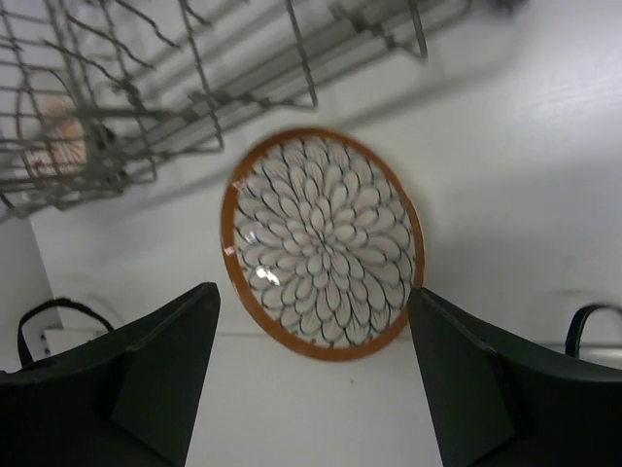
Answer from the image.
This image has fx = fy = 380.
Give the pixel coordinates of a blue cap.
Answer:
I don't see the blue cap anywhere in the frame.
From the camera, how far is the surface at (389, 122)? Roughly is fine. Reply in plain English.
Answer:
About 30cm from the camera.
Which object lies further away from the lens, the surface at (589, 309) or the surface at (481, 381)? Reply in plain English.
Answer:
The more distant is the surface at (589, 309).
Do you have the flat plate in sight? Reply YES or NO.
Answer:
YES.
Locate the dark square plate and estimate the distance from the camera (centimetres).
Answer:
I don't see the dark square plate anywhere in the frame.
